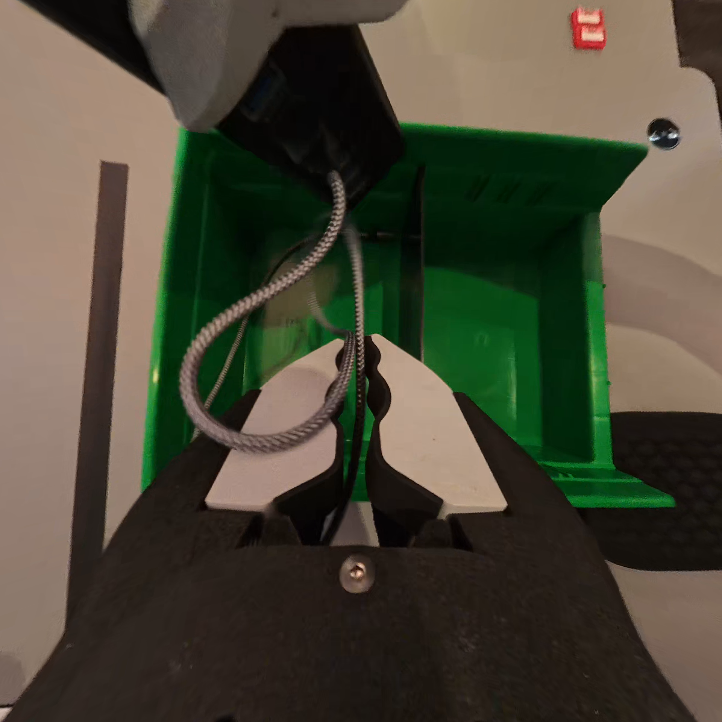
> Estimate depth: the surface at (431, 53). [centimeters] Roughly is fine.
Approx. 33 cm
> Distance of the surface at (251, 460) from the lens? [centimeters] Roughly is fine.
Approx. 7 cm
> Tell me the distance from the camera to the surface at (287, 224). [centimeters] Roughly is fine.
Approx. 26 cm
